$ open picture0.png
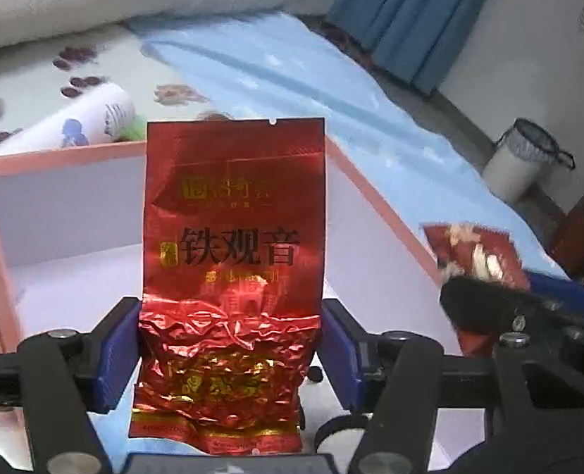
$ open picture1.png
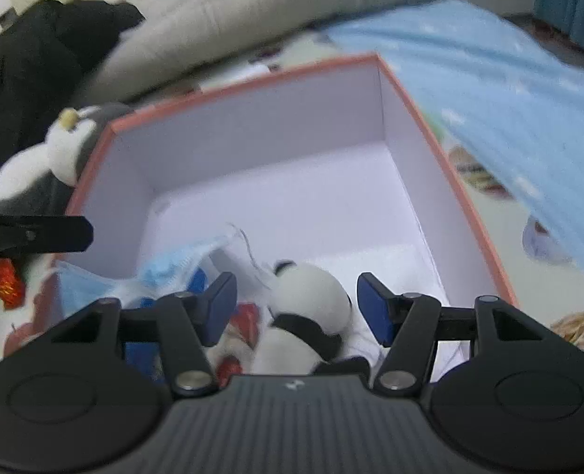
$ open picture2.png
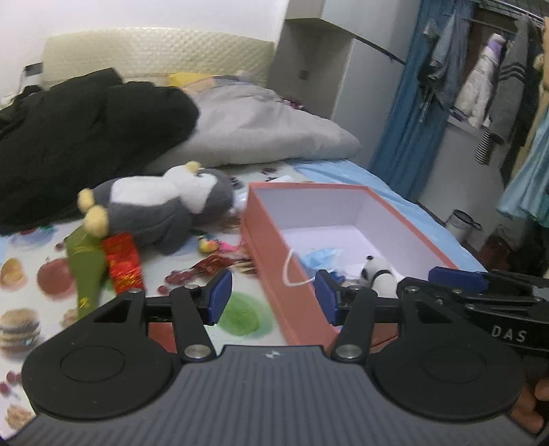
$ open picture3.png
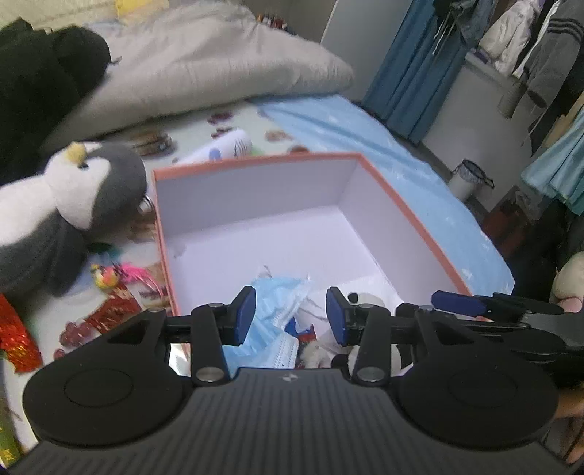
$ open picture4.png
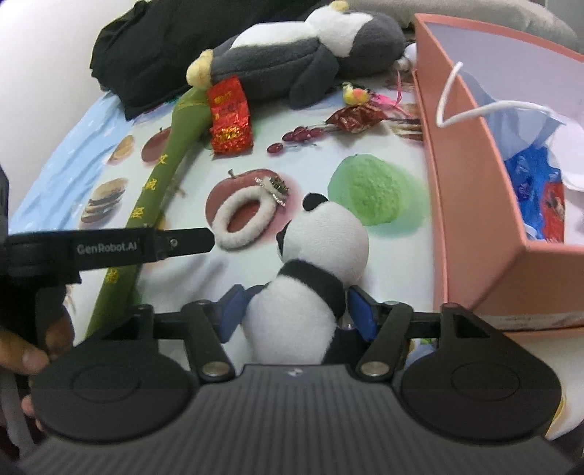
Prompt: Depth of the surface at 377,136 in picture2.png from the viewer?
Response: 2.312 m

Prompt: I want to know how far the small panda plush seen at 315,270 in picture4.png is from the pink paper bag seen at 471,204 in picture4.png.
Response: 0.082 m

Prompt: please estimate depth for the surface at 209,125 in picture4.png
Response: 0.328 m

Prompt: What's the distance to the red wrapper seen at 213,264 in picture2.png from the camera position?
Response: 0.419 m

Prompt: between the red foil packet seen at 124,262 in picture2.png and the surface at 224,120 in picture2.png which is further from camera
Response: the surface at 224,120 in picture2.png

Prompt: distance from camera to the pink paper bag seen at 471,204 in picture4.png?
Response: 0.110 m

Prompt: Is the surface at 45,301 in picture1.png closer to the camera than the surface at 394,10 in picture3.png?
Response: yep

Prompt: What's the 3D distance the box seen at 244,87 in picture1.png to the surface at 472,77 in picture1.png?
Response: 0.332 m

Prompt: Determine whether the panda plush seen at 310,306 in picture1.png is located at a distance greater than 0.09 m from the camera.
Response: yep

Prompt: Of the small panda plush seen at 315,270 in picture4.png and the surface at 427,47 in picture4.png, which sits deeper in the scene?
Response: the surface at 427,47 in picture4.png

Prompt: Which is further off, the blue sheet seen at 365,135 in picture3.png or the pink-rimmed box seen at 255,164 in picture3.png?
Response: the blue sheet

